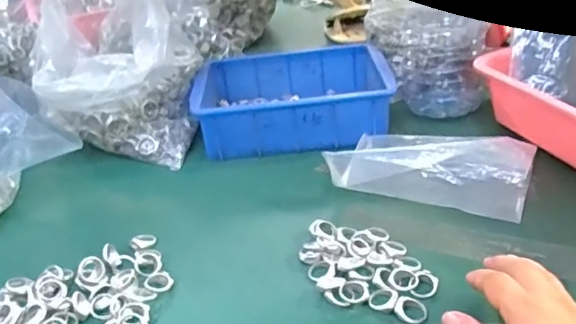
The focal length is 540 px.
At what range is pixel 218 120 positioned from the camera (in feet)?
2.07

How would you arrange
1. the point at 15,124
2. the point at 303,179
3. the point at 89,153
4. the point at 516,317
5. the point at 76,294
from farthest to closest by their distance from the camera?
the point at 89,153 → the point at 303,179 → the point at 15,124 → the point at 76,294 → the point at 516,317

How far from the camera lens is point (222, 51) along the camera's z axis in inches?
34.91

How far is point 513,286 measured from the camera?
36.0cm

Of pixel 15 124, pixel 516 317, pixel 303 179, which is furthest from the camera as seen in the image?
pixel 303 179

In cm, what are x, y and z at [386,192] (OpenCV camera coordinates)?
(10.2, 3.1, 56.0)

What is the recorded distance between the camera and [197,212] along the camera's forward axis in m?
0.58

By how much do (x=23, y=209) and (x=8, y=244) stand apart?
0.191ft

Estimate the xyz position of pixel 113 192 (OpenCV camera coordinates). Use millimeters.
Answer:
(-203, 35, 634)

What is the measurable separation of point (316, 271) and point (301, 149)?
214mm

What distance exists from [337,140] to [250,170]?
0.11m

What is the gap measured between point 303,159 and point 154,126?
192 millimetres

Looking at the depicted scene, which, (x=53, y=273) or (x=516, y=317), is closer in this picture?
(x=516, y=317)

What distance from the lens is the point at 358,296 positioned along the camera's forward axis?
44.0 centimetres

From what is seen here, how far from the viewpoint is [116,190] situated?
637mm

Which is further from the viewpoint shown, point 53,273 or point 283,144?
point 283,144

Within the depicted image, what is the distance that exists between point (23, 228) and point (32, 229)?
0.036ft

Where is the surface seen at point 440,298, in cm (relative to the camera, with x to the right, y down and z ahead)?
(12.2, 11.0, 43.5)

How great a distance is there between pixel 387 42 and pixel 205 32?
291mm

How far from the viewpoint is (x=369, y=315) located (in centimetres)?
42.5

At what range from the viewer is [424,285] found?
440mm

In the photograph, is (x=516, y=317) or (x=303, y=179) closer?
(x=516, y=317)

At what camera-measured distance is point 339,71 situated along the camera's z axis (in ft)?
2.53
